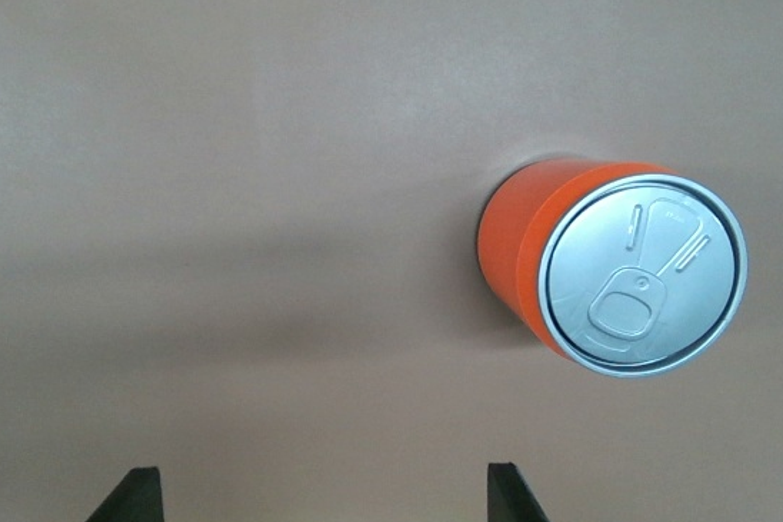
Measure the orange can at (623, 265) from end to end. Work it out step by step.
Actual size ≈ 24.4 cm
Endpoints: (490, 199), (730, 319)
Size in the image = sqrt((730 - 490)^2 + (319 - 199)^2) = 268 px
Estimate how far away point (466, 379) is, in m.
0.669
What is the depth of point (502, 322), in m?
0.652
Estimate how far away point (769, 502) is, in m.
0.696
